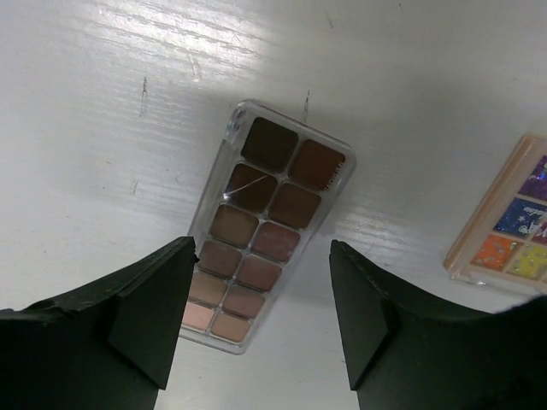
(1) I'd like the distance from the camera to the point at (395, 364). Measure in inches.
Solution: Looks like 2.7 inches.
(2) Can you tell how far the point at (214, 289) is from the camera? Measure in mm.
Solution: 173 millimetres.
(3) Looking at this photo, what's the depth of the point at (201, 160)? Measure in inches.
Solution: Its depth is about 5.6 inches.
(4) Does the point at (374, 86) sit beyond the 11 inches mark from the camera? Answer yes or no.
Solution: No
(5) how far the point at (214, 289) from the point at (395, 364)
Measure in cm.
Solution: Looks like 11.9 centimetres.
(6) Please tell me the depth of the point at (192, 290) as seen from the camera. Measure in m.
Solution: I'd estimate 0.175 metres.
